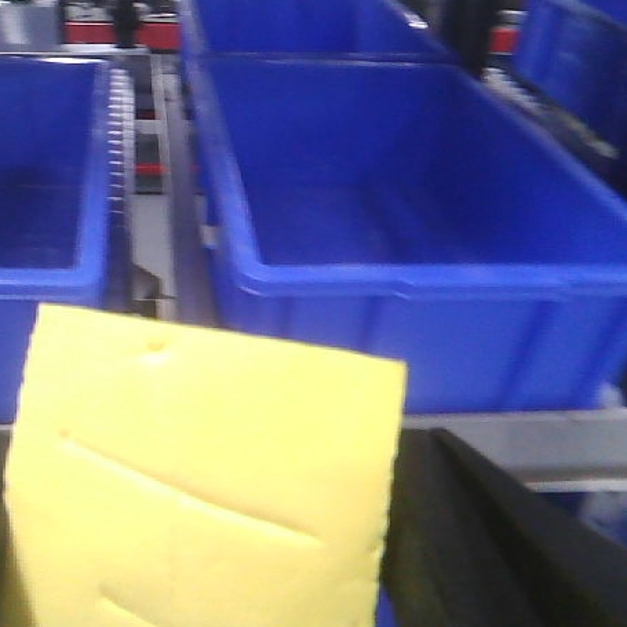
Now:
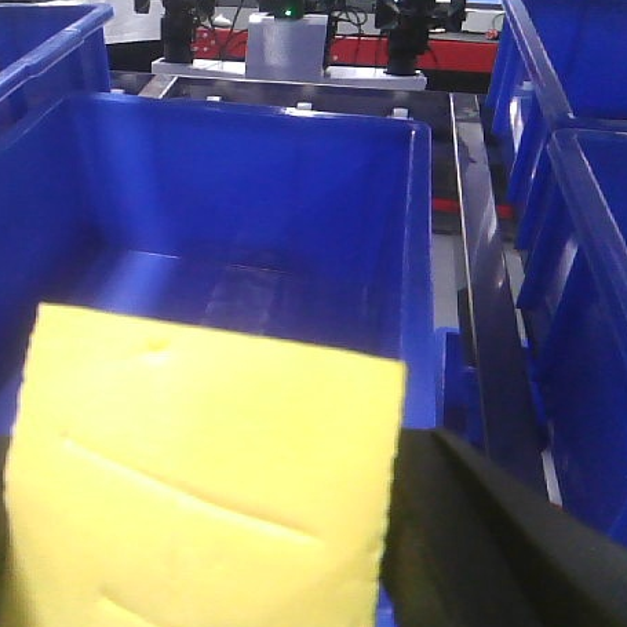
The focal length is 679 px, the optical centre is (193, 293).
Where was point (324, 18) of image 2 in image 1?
[52, 2]
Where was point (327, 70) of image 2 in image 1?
[64, 47]
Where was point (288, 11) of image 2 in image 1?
out of view
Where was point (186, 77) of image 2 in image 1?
out of view
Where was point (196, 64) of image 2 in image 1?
out of view
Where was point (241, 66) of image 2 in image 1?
out of view
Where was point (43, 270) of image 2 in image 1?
out of view
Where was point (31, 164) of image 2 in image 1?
out of view
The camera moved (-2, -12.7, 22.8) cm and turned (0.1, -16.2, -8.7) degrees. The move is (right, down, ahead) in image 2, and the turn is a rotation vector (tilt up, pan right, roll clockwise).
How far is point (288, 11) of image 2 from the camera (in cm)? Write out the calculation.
In image 1: out of view, so can't triangulate
Estimated depth ≈ 119.5 cm
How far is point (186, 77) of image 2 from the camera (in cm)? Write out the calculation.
In image 1: out of view, so can't triangulate
Estimated depth ≈ 109.1 cm
